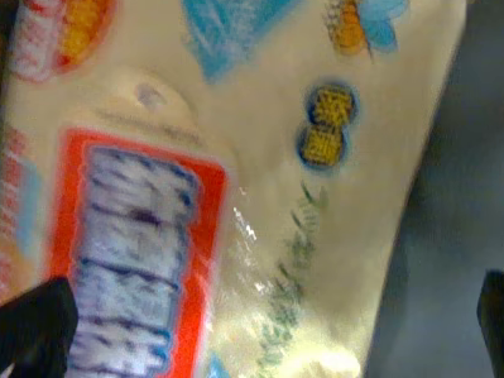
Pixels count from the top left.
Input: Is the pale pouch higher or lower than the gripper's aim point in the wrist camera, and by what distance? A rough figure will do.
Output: 6 centimeters up
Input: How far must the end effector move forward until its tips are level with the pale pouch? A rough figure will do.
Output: 4 centimeters
